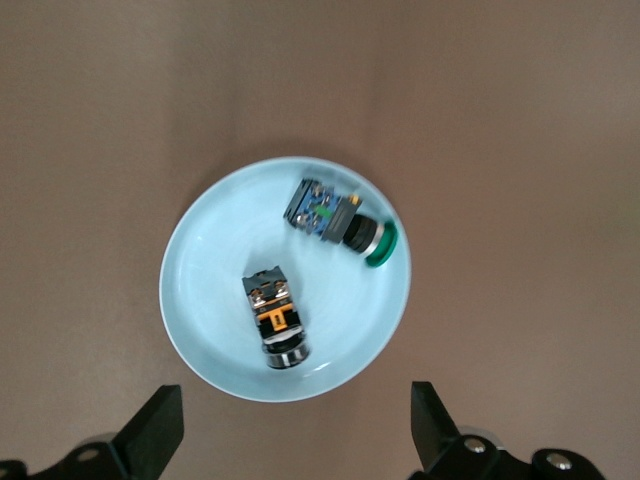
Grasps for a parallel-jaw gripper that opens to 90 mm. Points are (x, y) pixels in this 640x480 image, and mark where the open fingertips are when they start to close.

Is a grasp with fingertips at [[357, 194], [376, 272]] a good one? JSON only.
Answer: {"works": false, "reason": "off_balance"}

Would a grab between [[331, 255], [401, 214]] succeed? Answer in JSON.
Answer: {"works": true}

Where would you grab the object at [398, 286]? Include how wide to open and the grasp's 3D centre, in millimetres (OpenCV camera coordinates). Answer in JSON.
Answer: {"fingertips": [[331, 257], [399, 208]], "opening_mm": 67, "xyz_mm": [33, -9, 300]}

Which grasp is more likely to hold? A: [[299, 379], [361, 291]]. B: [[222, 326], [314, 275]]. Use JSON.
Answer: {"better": "B", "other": "misses"}

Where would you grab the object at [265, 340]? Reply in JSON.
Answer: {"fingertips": [[240, 325], [306, 302]]}

